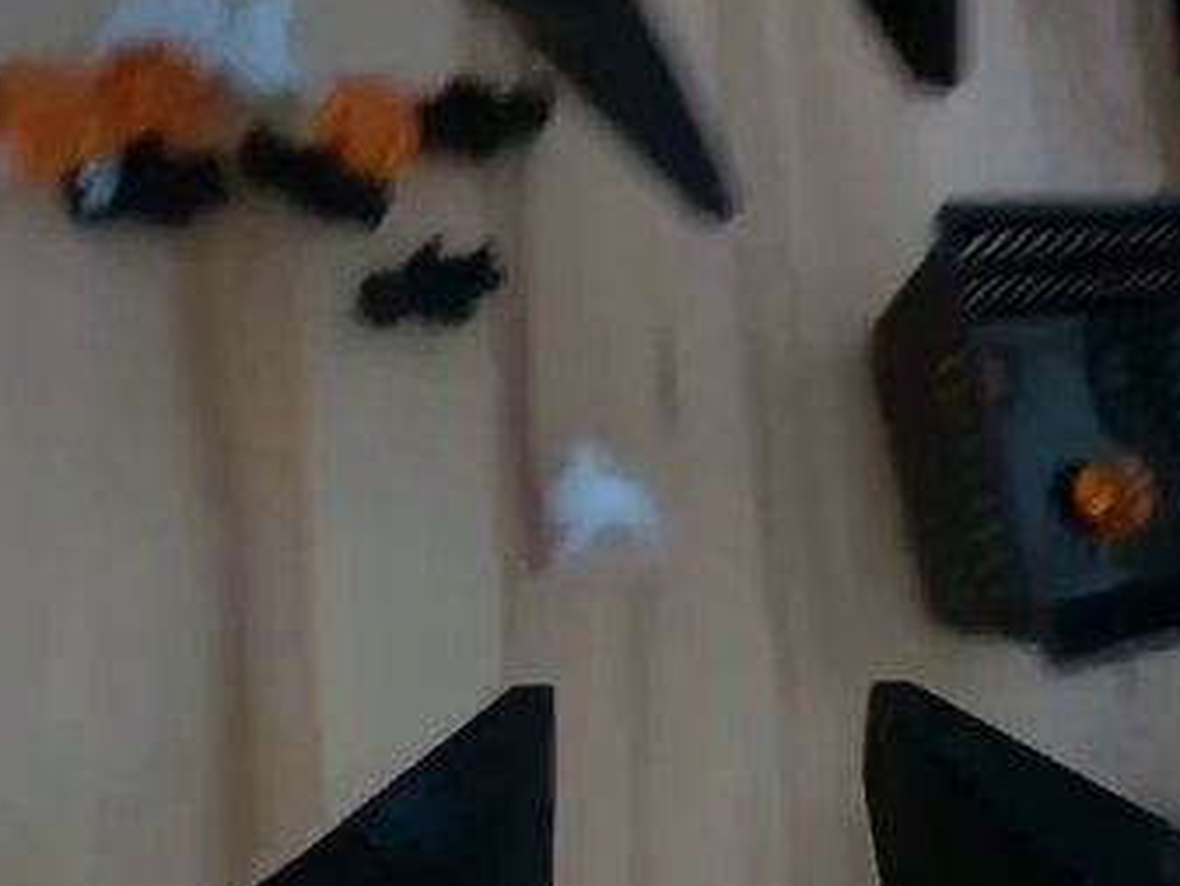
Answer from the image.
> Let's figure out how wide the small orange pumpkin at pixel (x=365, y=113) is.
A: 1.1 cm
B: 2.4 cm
B
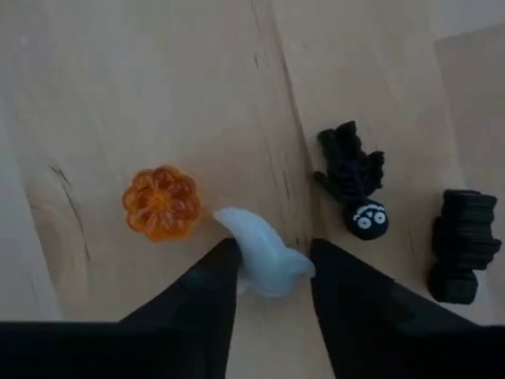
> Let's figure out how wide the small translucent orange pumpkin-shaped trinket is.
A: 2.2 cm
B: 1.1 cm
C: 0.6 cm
A
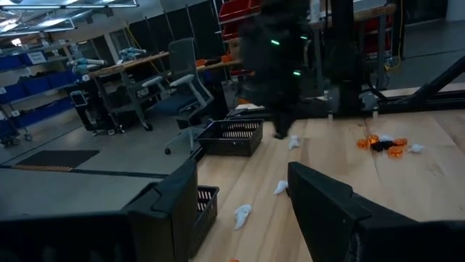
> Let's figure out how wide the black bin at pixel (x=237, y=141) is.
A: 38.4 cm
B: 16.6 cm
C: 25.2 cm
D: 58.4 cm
B
